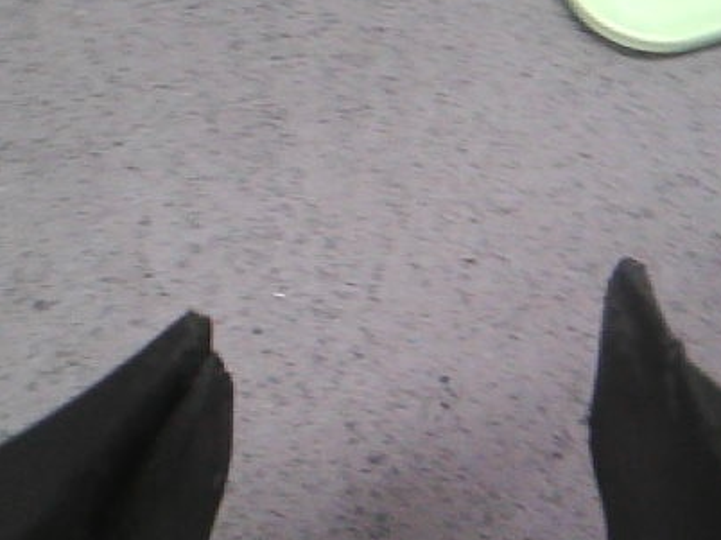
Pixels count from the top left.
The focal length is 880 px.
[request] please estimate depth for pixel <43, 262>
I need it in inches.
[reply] Maybe 11.6 in.
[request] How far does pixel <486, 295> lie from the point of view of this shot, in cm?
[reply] Maybe 28.7 cm.
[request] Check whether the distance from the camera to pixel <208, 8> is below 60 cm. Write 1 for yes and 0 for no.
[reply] 1
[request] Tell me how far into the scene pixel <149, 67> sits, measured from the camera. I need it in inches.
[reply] About 12.9 in.
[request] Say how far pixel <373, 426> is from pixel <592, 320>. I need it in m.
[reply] The distance is about 0.078 m.
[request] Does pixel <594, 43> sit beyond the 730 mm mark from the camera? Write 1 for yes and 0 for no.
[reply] 0
